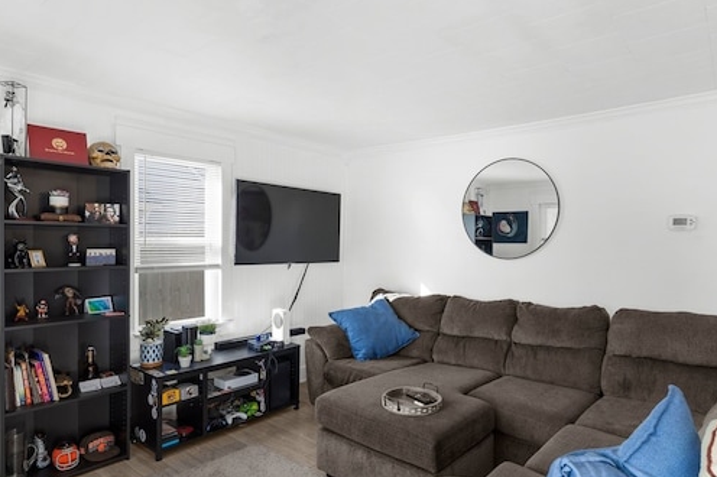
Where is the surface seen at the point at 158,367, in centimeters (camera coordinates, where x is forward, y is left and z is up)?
(318, 136, -88)

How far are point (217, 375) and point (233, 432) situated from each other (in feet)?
1.49

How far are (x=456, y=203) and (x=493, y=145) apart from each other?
59 cm

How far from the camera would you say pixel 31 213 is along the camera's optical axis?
2.87m

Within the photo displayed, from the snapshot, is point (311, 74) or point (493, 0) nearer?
point (493, 0)

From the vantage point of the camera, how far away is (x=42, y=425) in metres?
2.91

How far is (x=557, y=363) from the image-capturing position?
3.09m

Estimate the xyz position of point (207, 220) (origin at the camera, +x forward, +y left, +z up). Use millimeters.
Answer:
(3836, 1228, 143)

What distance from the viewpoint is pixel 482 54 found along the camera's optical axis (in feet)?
7.89

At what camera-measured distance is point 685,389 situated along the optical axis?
8.51 feet

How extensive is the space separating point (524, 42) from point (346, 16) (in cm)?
89

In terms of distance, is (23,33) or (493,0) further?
(23,33)

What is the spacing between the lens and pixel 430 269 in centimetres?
433

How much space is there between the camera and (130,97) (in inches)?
128

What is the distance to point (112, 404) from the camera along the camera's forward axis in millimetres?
3168

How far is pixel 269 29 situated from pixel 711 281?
9.96 ft

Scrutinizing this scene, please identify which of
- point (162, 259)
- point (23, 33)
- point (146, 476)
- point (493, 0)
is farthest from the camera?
point (162, 259)

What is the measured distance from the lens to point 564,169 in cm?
354

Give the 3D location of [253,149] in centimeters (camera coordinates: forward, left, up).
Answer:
(412, 91, 77)

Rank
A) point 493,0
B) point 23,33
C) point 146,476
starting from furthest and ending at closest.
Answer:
point 146,476 > point 23,33 > point 493,0

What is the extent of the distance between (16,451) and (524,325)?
3.27 m

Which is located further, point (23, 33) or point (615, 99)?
point (615, 99)

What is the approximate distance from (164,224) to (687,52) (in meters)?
3.46
